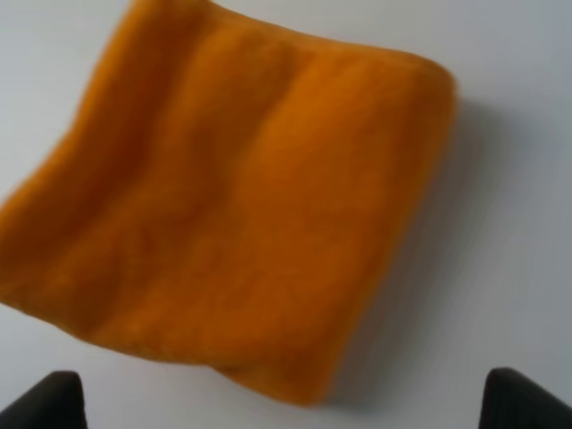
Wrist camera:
The lateral move that lines the hand up with the towel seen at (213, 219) is 25 millimeters left.
In the gripper's forward direction, the gap from the tips to the towel measures 160 millimeters.
